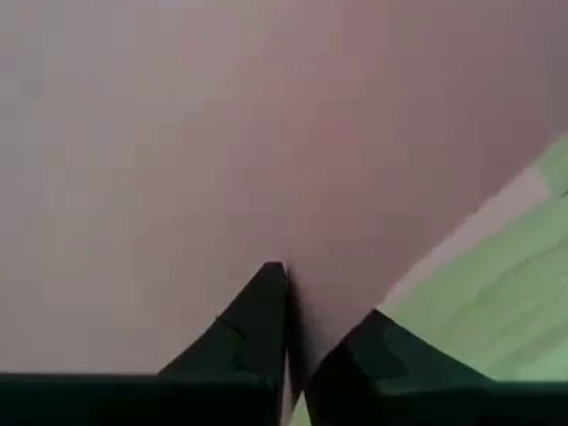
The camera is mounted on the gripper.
<question>Need the camera-distance difference: the surface at <12, 358> minus the surface at <324, 423>. [millimeters] A rough figure will do. Return JSON.</question>
<answer>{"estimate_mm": 88}</answer>
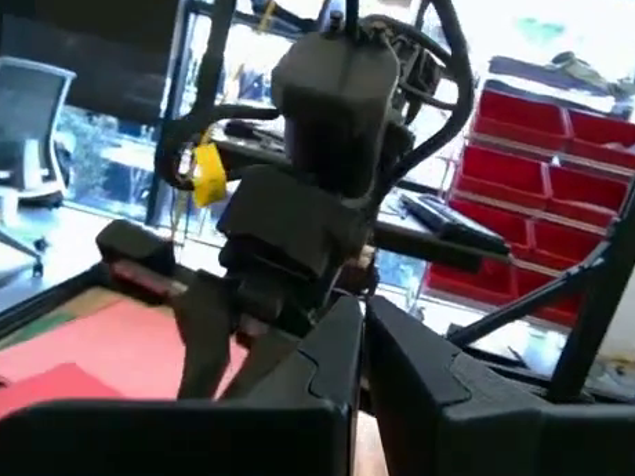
<question>Need the camera-distance difference: the surface at <521, 269> minus the surface at <249, 134>. [millimeters] A rough figure will do. Return JSON.</question>
<answer>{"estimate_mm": 1615}</answer>
